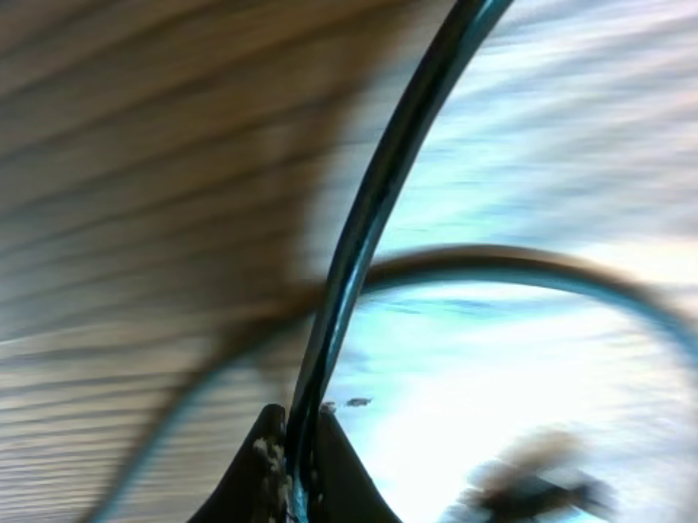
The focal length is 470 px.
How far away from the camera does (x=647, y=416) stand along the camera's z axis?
122mm

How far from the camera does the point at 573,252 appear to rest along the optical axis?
0.087 meters

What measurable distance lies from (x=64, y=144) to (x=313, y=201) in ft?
0.126

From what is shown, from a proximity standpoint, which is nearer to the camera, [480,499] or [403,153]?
[403,153]

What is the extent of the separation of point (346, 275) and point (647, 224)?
2.02 inches

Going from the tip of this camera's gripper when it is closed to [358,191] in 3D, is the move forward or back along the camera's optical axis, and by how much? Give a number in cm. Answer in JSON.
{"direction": "back", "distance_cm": 2.0}

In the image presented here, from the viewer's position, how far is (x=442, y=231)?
3.21 inches

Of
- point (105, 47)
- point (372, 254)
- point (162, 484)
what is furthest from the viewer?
point (162, 484)

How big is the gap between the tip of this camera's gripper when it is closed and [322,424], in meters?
0.015

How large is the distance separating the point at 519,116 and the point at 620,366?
0.224 feet

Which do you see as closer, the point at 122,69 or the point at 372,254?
the point at 122,69

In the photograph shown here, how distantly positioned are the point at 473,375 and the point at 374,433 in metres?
0.031

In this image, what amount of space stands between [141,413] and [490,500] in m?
0.106

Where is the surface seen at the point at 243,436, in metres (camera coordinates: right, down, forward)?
(-0.027, 0.045, 0.118)

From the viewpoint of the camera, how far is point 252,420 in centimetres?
11.4

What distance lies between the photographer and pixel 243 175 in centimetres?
7.2

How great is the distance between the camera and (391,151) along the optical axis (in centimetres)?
6.9

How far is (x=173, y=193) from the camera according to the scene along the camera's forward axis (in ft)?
0.240

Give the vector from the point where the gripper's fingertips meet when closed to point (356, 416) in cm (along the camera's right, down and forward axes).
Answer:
(1.2, 0.4, 2.0)

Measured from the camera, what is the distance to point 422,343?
0.326 feet

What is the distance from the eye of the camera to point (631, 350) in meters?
0.105

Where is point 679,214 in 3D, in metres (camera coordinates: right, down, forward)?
(0.055, -0.008, 0.083)

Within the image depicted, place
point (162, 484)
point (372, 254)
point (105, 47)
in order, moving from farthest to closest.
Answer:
point (162, 484) > point (372, 254) > point (105, 47)

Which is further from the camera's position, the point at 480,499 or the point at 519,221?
the point at 480,499

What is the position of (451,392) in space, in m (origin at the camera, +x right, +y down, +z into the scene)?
(0.023, 0.030, 0.111)

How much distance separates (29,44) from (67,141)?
14 millimetres

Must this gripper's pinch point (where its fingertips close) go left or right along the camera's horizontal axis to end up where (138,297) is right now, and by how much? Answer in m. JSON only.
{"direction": "left", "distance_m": 0.030}
